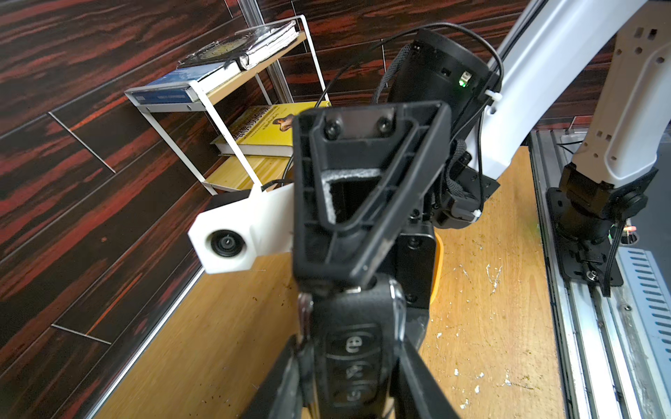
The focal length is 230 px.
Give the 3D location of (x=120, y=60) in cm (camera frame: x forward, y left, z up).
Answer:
(41.4, 39.4, 25.0)

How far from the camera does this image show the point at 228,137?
367 mm

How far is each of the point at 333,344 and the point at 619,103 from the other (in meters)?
0.407

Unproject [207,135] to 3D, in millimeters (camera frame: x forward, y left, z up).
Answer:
(568, 332, 173)

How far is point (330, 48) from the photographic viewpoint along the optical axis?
24.87 inches

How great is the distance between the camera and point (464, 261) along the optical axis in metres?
0.441

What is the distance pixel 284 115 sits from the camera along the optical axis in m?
0.567

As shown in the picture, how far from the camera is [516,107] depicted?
196 mm

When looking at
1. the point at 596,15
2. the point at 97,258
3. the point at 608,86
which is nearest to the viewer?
the point at 596,15

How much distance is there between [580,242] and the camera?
0.400 metres

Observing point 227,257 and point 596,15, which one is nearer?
point 227,257

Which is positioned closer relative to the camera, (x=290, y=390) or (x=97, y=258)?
(x=290, y=390)

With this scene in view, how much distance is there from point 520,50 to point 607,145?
228 mm

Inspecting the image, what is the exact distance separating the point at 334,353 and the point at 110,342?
61.7 centimetres

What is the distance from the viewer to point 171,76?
1.331ft

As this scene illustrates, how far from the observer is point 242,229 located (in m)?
0.127

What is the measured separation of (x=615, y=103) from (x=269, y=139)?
0.532 m
